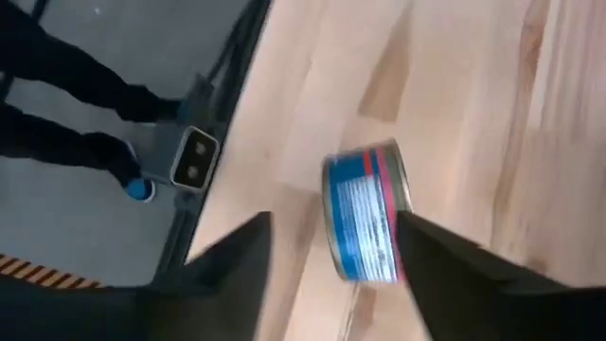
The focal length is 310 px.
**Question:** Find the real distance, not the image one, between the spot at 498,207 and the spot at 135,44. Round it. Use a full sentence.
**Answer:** The real-world distance between the spot at 498,207 and the spot at 135,44 is approximately 149cm.

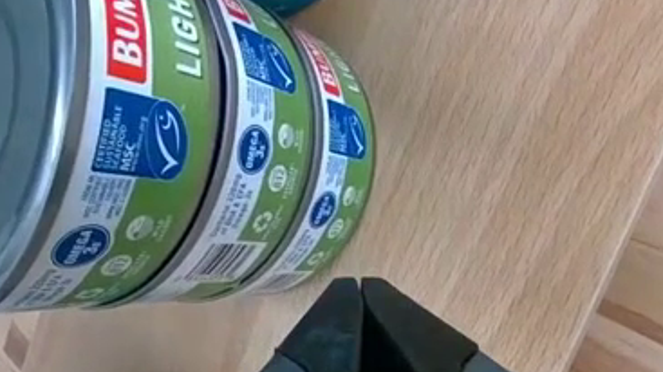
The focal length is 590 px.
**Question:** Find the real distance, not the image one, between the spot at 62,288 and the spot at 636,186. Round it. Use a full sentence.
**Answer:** The real-world distance between the spot at 62,288 and the spot at 636,186 is approximately 12cm.

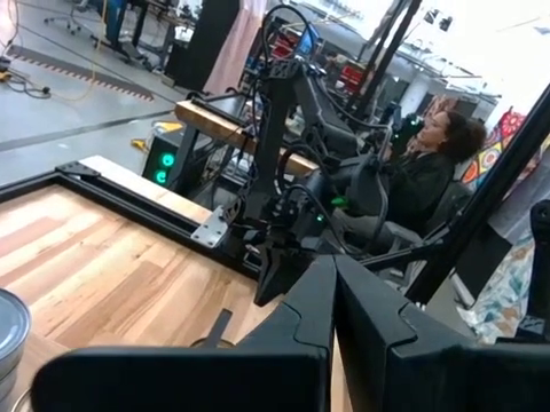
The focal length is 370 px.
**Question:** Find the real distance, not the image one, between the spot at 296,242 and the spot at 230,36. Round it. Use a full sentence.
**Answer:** The real-world distance between the spot at 296,242 and the spot at 230,36 is approximately 495cm.

